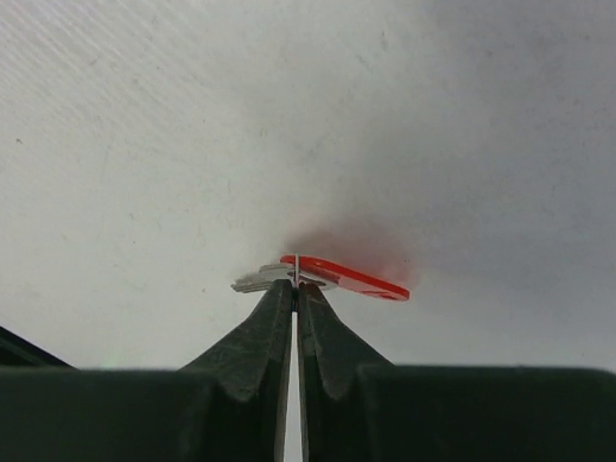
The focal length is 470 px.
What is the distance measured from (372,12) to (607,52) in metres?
0.052

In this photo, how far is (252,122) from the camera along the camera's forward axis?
0.132 m

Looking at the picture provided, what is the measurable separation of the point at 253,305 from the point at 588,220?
0.127 metres

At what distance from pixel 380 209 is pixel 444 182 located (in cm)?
2.2

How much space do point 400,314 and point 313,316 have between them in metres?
0.082

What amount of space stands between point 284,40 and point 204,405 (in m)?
0.100

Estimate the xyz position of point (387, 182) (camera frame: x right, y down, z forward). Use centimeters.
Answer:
(2.3, -1.4, 13.8)

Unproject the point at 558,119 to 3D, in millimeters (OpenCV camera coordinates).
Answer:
(61, -27, 114)

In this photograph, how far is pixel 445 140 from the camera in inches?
4.89

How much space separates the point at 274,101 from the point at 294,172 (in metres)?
0.024

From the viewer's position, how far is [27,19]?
0.123 meters

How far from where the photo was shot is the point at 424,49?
0.355ft

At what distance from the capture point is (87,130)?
147 millimetres

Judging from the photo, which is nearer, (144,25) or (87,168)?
(144,25)

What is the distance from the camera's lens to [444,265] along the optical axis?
158 millimetres

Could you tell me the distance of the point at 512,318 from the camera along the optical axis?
0.171m

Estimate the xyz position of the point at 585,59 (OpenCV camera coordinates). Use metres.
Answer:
(0.061, -0.038, 0.103)

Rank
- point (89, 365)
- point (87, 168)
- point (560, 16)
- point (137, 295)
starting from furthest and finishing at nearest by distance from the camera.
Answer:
point (89, 365)
point (137, 295)
point (87, 168)
point (560, 16)

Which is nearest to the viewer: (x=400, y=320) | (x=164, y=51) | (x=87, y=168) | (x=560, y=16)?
(x=560, y=16)

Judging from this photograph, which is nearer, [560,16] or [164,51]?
[560,16]

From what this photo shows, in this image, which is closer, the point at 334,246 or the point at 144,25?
the point at 144,25

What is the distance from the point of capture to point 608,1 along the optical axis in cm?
9.4

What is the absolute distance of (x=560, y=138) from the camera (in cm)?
11.7
